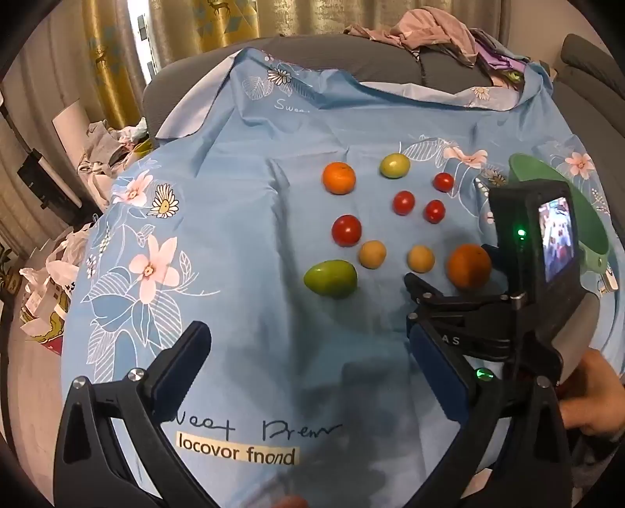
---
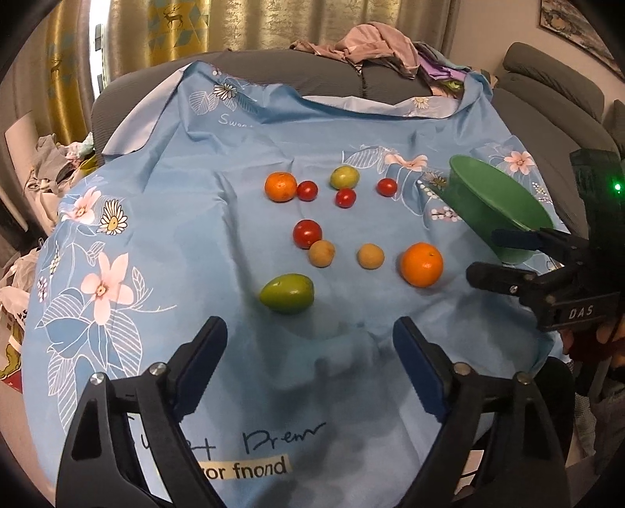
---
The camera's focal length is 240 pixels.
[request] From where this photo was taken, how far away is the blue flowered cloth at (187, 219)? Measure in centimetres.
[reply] About 24.1 cm.
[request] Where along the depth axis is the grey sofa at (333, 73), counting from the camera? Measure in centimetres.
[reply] About 52.1 cm.
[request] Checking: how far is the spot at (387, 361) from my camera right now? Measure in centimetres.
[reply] About 15.0 cm.
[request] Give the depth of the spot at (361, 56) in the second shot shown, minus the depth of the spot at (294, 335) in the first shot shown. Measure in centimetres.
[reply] 34.2 cm.
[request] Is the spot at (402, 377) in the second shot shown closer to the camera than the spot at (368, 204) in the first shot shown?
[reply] Yes.
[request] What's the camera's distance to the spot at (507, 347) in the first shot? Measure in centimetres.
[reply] About 9.6 cm.
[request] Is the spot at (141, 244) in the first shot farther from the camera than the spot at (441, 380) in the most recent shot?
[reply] Yes.
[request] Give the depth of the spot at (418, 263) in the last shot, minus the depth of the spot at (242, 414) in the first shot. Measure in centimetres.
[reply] 6.6 cm.
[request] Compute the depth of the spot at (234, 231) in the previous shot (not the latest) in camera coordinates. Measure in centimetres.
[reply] About 25.3 cm.
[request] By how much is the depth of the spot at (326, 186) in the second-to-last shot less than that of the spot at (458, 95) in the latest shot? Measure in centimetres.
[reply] 30.1 cm.
